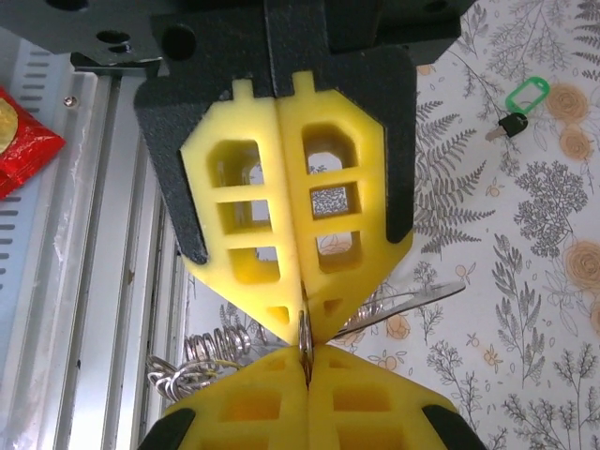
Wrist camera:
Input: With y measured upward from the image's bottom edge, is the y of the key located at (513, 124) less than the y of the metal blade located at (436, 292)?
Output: no
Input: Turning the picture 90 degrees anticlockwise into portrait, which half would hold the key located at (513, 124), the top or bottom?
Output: top
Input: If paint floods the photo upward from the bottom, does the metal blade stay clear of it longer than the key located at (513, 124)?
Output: no
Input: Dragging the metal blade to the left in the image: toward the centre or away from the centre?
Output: toward the centre
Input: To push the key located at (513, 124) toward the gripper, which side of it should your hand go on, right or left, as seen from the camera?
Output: right
